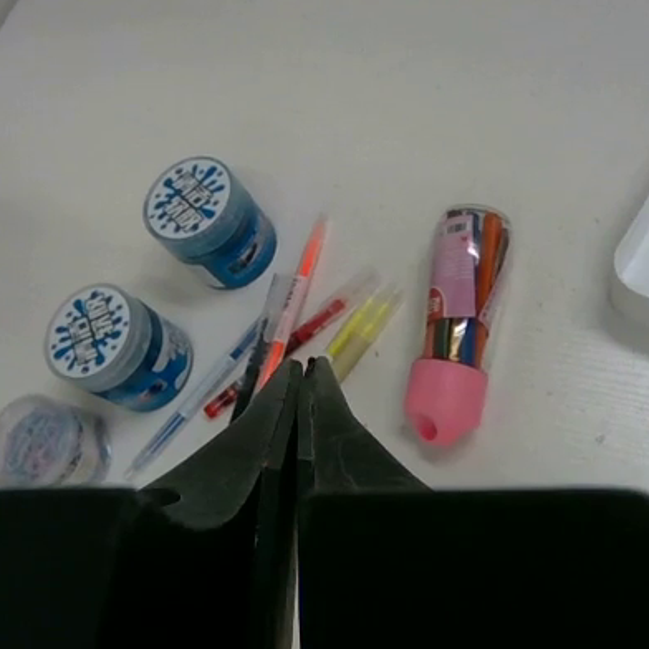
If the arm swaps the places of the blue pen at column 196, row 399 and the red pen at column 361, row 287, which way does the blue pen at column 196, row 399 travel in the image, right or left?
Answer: right
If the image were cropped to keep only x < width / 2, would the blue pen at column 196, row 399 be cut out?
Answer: no
